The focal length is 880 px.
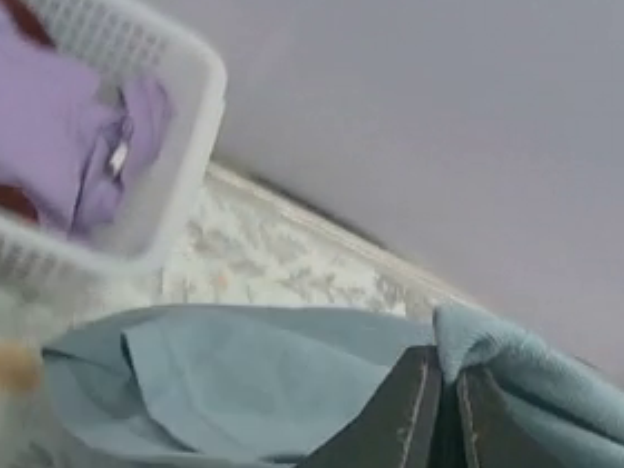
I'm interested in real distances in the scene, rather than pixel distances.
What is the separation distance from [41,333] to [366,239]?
1.149 ft

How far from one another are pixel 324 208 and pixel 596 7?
325 millimetres

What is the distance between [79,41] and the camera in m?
0.724

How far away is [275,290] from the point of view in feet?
2.484

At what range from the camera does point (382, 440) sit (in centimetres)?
10.1

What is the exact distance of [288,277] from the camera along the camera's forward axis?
77.3 centimetres

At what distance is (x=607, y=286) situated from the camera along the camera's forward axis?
868 millimetres

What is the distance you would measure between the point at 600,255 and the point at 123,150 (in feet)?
1.512

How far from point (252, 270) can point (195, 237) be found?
0.055m

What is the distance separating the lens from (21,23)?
2.294 feet

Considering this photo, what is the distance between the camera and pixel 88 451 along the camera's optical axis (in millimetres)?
594

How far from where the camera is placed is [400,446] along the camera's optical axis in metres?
0.097

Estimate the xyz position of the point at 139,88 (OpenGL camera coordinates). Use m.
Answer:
(-0.132, 0.114, -0.719)

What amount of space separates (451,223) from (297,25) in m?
0.246

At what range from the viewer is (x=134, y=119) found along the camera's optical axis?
2.296 ft

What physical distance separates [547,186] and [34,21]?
0.450m

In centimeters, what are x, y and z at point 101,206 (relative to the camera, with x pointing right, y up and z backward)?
(-14.7, 1.9, -65.4)

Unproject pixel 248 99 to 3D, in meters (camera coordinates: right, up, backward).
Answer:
(-0.053, 0.118, -0.792)
